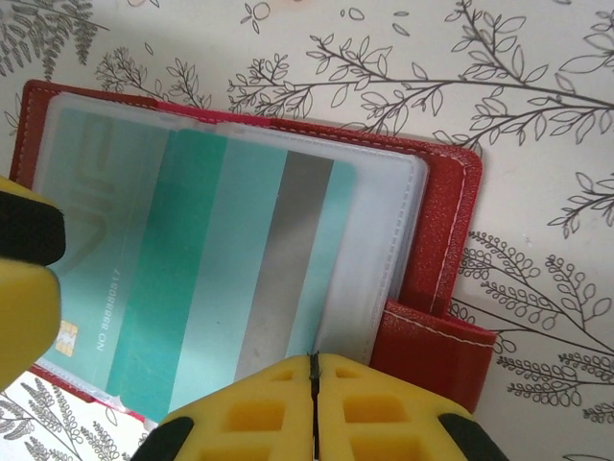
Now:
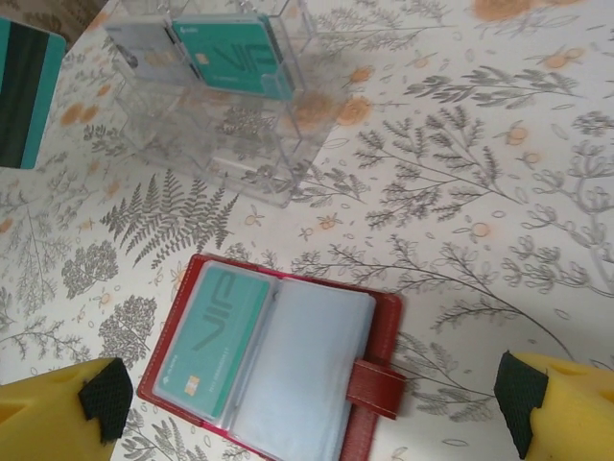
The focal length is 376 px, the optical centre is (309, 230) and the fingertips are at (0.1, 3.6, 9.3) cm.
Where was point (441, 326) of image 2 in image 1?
[577, 218]
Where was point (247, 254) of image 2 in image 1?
[140, 73]
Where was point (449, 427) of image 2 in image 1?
[585, 431]
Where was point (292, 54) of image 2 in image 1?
out of view
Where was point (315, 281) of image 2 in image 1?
[281, 127]
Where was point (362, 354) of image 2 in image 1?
[397, 290]
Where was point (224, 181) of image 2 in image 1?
out of view
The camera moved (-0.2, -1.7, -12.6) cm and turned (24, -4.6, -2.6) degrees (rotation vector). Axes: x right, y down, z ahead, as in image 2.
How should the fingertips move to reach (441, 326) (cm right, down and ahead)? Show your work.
Match in image 1: (577, 218)
Lens distortion: small
Corrected for the turn = (577, 218) rotated by (-24, 4.6, 2.6) degrees = (650, 404)
Shift in x = 650 - 441 = 209 px
Pixels from centre = 650 - 309 = 341 px
Depth = (focal length * move right - pixels from centre * move ahead) / shift = (376 * (-0.2) - 341 * (-12.6)) / 209 = (-75.2 - (-4296.6)) / 209 = 4221.4 / 209 = 20.2 cm
Right of the camera = (x - centre x) * depth / focal length = (441 - 309) * 20.2 / 376 = 7.1 cm
Down from the camera = (y - centre y) * depth / focal length = (326 - 230) * 20.2 / 376 = 5.2 cm
From the fingertips = (right, down, depth) - fingertips = (7.1, 5.2, 20.2) - (0.1, 3.6, 9.3) = (7.0, 1.6, 10.9) cm
Is that point where the fingertips would close? no
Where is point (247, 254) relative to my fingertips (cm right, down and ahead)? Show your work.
Match in image 1: (140, 73)
Lens distortion: small
Corrected for the turn = (140, 73) rotated by (-24, 4.6, 2.6) degrees = (190, 235)
Shift in x = 190 - 247 = -57 px
Pixels from centre = 190 - 309 = -119 px
Depth = (focal length * move right - pixels from centre * move ahead) / shift = (376 * (-0.2) - (-119) * (-12.6)) / (-57) = (-75.2 - 1499.4) / (-57) = -1574.6 / (-57) = 27.6 cm
Right of the camera = (x - centre x) * depth / focal length = (247 - 309) * 27.6 / 376 = -4.6 cm
Down from the camera = (y - centre y) * depth / focal length = (254 - 230) * 27.6 / 376 = 1.8 cm
From the fingertips = (right, down, depth) - fingertips = (-4.6, 1.8, 27.6) - (0.1, 3.6, 9.3) = (-4.7, -1.8, 18.3) cm
Is that point where the fingertips would close? no
